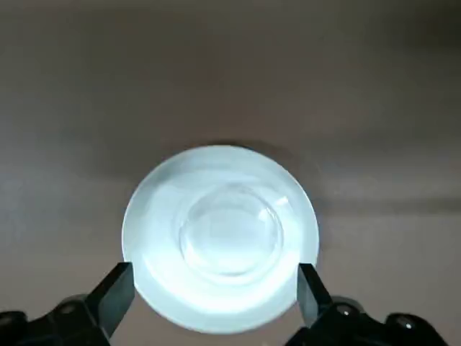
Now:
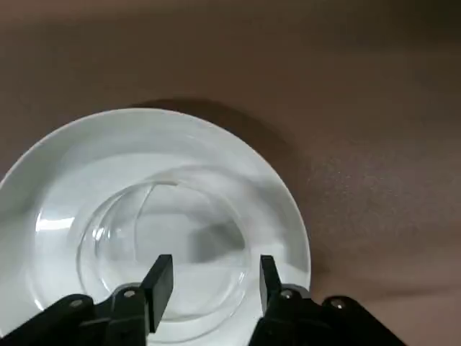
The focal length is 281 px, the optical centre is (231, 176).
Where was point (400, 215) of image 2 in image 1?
[375, 223]
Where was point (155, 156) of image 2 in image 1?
[231, 173]
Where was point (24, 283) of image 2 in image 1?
[139, 242]
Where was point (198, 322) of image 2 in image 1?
[242, 278]
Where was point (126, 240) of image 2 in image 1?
[204, 222]
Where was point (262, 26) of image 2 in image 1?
[304, 100]
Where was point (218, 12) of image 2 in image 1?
[278, 89]
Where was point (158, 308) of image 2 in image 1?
on the gripper
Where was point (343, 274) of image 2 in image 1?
[335, 257]
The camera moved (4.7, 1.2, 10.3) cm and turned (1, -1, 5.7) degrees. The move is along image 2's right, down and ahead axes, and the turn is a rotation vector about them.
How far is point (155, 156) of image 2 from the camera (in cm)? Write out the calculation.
In image 1: (231, 173)
Lens distortion: small
Corrected for the turn = (231, 173) rotated by (-1, 1, -5.7) degrees = (236, 178)
Parallax in x = 236 - 155 = 81 px
Pixels from centre = 236 - 231 = 5 px
Depth = (focal length × move right - pixels from centre × move ahead) / parallax = (281 × 4.7 - 5 × 10.3) / 81 = (1320.7 - 51.5) / 81 = 1269.2 / 81 = 15.7 cm
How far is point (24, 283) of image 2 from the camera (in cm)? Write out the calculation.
In image 1: (139, 242)
Lens distortion: small
Corrected for the turn = (139, 242) rotated by (-1, 1, -5.7) degrees = (151, 255)
Parallax in x = 151 - 24 = 127 px
Pixels from centre = 151 - 231 = -80 px
Depth = (focal length × move right - pixels from centre × move ahead) / parallax = (281 × 4.7 - (-80) × 10.3) / 127 = (1320.7 - (-824)) / 127 = 2144.7 / 127 = 16.9 cm
